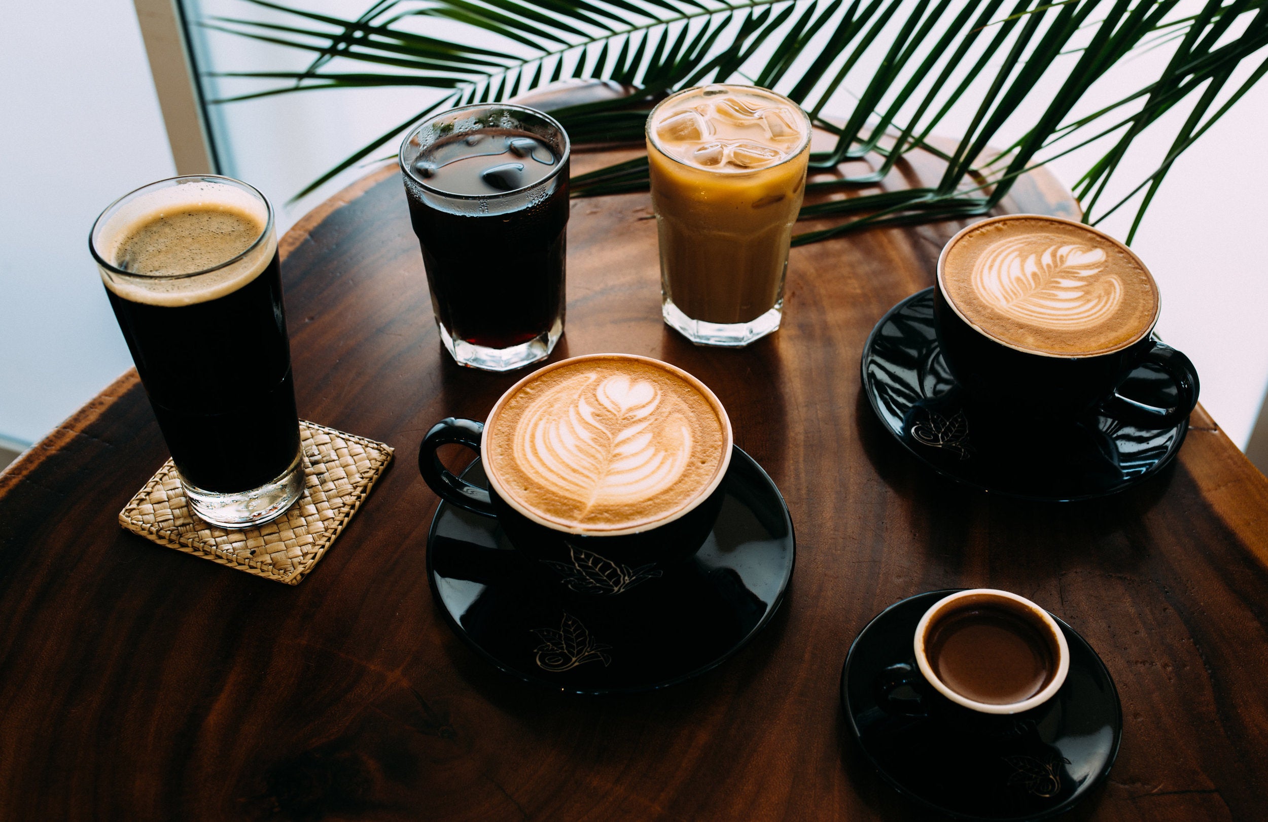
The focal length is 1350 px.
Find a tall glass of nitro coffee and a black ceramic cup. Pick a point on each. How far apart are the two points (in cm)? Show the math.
Tall glass of nitro coffee: pixel (208, 338), depth ≈ 56.2 cm
Black ceramic cup: pixel (576, 544), depth ≈ 53.7 cm
Gap across the image ≈ 17.5 cm
Depth gap = 56.2 − 53.7 = 2.5 cm
Distance = √(gap across the image² + depth gap²) = √(17.5² + 2.5²) = 17.7 cm
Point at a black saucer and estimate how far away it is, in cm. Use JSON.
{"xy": [628, 618], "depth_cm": 58.1}
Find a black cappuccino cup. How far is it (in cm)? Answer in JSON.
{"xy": [622, 453], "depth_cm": 57.0}
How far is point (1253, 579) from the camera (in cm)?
61.8
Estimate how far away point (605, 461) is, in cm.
56.7
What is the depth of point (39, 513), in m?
0.637
